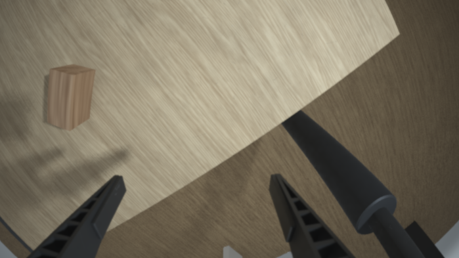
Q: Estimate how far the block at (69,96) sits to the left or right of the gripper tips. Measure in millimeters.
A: Just about 136 millimeters to the left.
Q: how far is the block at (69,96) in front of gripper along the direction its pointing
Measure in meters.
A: Still 0.10 meters.
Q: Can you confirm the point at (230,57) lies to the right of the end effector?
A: yes
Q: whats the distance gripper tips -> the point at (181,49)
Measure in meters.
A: 0.15 meters, roughly.
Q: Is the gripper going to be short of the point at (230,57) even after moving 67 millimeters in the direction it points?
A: yes
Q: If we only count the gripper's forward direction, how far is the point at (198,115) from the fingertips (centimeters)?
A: Looks like 14 centimeters.
